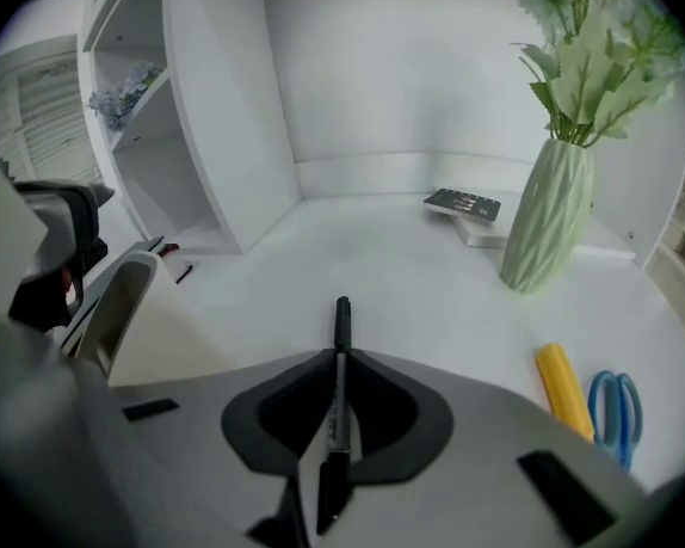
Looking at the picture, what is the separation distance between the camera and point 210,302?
17.5 cm

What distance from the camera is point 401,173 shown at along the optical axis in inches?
12.65

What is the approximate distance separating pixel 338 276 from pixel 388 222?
0.13 m

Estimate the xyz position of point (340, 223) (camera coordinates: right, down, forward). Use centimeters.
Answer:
(-0.3, -7.7, 27.0)

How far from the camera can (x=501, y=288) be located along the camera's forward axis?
0.449 ft

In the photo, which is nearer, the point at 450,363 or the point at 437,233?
the point at 450,363

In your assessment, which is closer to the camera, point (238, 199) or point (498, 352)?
point (498, 352)

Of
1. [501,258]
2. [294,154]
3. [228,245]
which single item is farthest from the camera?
[294,154]

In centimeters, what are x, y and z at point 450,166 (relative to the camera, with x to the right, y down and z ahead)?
(21.4, -20.9, 28.9)

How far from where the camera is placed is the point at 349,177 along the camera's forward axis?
34.7 cm

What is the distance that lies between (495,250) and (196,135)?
36.5cm

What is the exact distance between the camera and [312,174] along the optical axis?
1.172ft

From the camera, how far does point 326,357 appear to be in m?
0.10

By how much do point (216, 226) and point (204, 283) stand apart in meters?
0.19

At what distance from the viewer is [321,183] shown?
1.200 ft

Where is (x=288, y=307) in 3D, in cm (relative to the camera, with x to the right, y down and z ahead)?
(-4.9, 3.1, 16.0)

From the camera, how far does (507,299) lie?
128 millimetres

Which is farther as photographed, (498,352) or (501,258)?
(501,258)

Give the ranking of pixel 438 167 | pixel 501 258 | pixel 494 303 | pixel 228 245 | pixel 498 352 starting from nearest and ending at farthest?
pixel 498 352 < pixel 494 303 < pixel 501 258 < pixel 228 245 < pixel 438 167

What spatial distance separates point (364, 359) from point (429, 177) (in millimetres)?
363

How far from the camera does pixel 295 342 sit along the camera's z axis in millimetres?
133

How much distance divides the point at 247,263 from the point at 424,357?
0.734 ft

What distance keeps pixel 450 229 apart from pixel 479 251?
54mm
